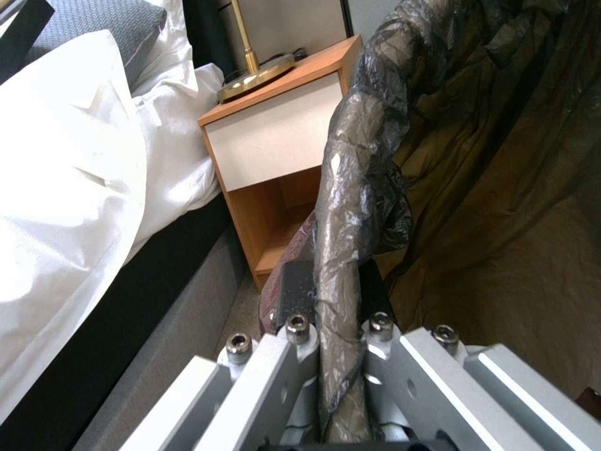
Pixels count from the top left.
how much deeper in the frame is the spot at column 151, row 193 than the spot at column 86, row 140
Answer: The spot at column 151, row 193 is farther by 172 millimeters.
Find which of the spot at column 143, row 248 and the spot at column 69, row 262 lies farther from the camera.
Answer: Farther: the spot at column 143, row 248
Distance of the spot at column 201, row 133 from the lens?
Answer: I'd estimate 801 millimeters.
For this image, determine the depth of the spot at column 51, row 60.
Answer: The spot at column 51, row 60 sits about 474 millimeters away.
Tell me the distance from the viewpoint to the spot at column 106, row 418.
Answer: 581 millimeters or so.
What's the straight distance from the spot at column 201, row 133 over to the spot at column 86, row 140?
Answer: 349 millimeters
